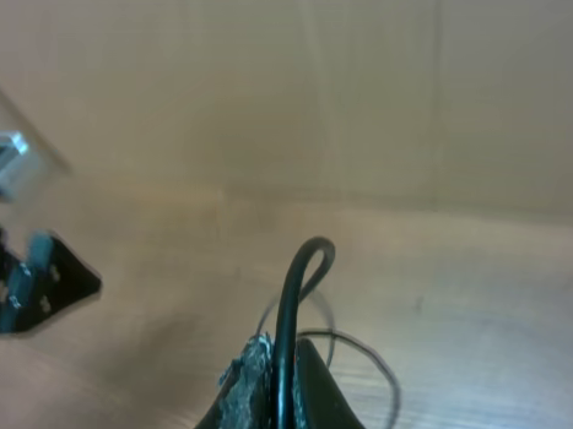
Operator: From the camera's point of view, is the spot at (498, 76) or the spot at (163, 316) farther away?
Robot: Probably the spot at (163, 316).
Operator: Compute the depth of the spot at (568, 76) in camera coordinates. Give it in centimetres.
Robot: About 39.0 centimeters from the camera.
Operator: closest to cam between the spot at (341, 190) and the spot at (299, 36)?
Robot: The spot at (299, 36) is closer to the camera.
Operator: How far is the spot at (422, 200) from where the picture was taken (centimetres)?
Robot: Somewhere near 60.4 centimeters.
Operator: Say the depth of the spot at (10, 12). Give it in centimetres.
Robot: Looks like 61.1 centimeters.
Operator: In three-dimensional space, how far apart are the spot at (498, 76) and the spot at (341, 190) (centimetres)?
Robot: Roughly 29.4 centimeters in a straight line.
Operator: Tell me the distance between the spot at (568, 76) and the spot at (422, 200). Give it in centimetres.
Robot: About 25.5 centimeters, straight-line.
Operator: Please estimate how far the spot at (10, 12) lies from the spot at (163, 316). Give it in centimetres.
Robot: ~52.7 centimeters
